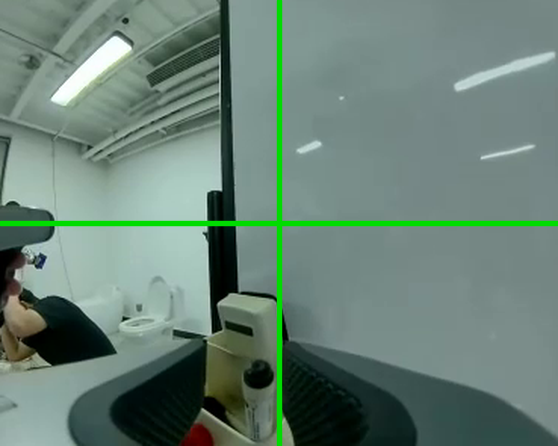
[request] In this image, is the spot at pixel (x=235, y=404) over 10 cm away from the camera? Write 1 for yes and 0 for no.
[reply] 1
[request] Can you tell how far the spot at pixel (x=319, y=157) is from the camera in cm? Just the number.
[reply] 22
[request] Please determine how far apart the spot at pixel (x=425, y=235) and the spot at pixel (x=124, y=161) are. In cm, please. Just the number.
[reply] 423
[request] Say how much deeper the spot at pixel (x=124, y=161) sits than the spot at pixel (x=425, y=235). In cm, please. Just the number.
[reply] 308
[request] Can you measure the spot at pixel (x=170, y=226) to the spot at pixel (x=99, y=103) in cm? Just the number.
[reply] 194
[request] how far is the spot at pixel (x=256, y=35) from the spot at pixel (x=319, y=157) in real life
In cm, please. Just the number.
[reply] 21
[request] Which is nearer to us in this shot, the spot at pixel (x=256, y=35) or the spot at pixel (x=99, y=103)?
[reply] spot at pixel (x=256, y=35)
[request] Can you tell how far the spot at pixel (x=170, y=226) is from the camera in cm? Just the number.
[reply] 287
